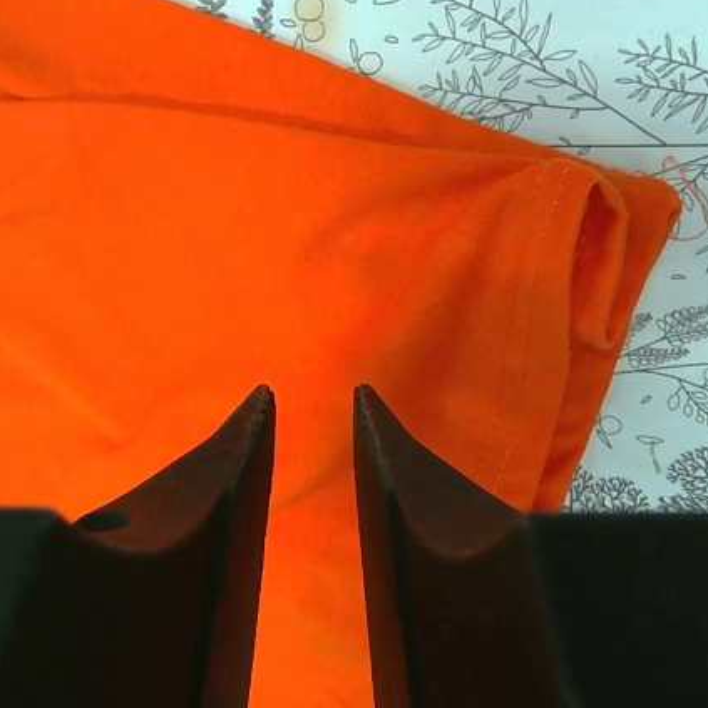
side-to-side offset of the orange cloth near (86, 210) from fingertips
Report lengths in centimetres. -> left: 7.8 cm
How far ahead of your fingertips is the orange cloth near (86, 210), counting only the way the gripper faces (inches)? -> 3.5 in
